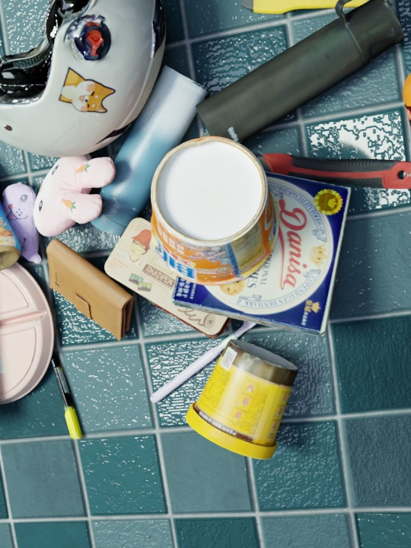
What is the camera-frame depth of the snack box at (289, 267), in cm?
83.0
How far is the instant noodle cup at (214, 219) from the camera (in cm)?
76.4
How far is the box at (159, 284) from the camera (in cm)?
89.4
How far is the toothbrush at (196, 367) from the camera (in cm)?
92.4
